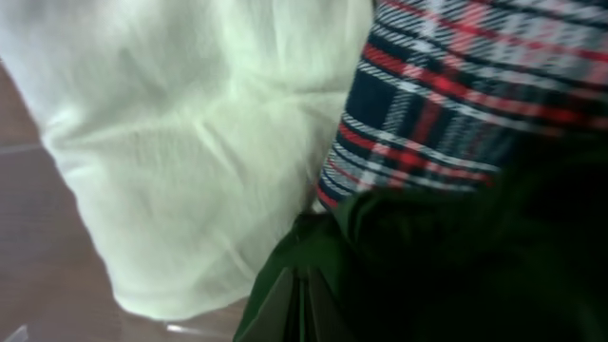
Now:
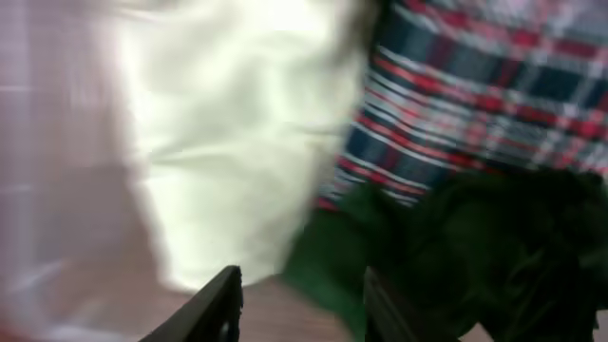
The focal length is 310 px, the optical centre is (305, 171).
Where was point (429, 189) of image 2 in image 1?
[498, 171]
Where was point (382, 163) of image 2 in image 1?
[411, 133]
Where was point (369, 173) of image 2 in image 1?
[389, 150]
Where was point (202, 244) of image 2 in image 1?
[149, 260]
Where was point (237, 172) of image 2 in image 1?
[188, 155]
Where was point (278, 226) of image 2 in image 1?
[258, 232]
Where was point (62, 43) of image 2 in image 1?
out of view
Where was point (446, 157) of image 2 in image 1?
[535, 112]
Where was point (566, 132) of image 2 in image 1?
out of view
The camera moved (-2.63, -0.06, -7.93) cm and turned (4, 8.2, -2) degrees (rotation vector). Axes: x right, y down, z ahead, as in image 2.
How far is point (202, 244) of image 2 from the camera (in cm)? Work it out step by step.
Match in image 1: (149, 260)
Lens distortion: small
Corrected for the turn = (149, 260) rotated by (-4, -8.2, 2) degrees = (80, 286)
Parallax in x = 80 - 202 = -122 px
Pixels from centre = 80 - 305 = -225 px
Depth = (focal length * move right - pixels from centre * move ahead) / parallax = (310 * (-2.63) - (-225) * (-7.93)) / (-122) = (-815.3 - 1784.25) / (-122) = -2599.55 / (-122) = 21.3 cm
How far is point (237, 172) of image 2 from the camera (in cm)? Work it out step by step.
Match in image 1: (188, 155)
Lens distortion: small
Corrected for the turn = (188, 155) rotated by (-4, -8.2, 2) degrees = (135, 171)
Parallax in x = 135 - 237 = -102 px
Pixels from centre = 135 - 305 = -170 px
Depth = (focal length * move right - pixels from centre * move ahead) / parallax = (310 * (-2.63) - (-170) * (-7.93)) / (-102) = (-815.3 - 1348.1) / (-102) = -2163.4 / (-102) = 21.2 cm
